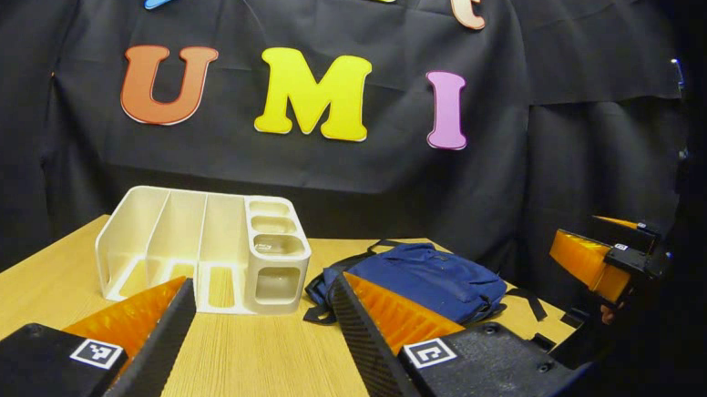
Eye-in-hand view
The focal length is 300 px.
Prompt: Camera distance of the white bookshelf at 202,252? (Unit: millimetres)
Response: 575

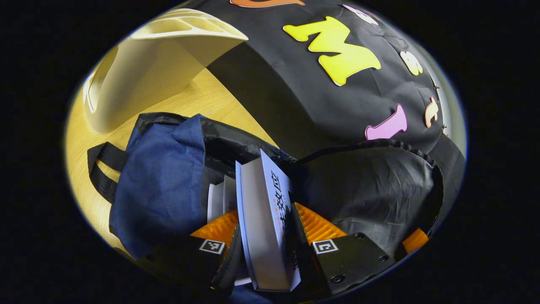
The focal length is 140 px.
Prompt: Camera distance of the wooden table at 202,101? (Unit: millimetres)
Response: 302

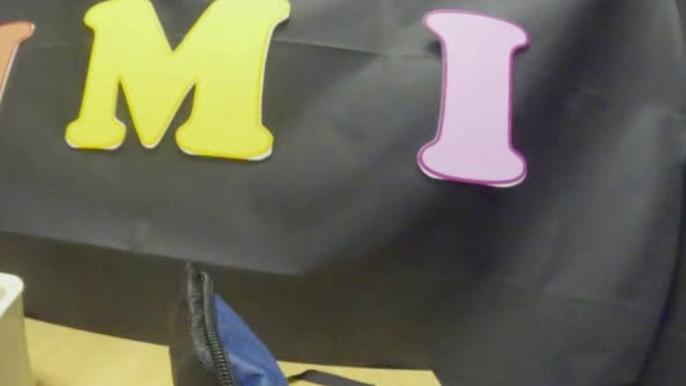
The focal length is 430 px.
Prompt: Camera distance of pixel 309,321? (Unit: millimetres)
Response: 629

